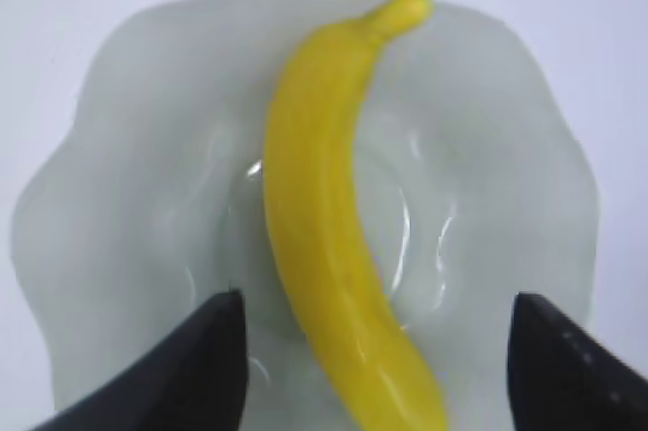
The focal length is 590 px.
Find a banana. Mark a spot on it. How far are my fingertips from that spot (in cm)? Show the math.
Where the fingertips would meet: pixel (377, 351), depth ≈ 12.0 cm
Banana: pixel (340, 234), depth ≈ 24.1 cm
Forward = object depth − fingertip depth = 24.1 − 12.0 = 12.1 cm
Right of the fingertips ≈ -1.2 cm
Down from the fingertips ≈ -1.1 cm
Distance = √(forward² + right² + down²) = √(12.1² + (-1.2)² + (-1.1)²) = 12.2 cm
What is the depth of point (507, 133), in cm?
25.3
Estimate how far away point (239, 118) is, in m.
0.26
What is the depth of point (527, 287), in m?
0.26
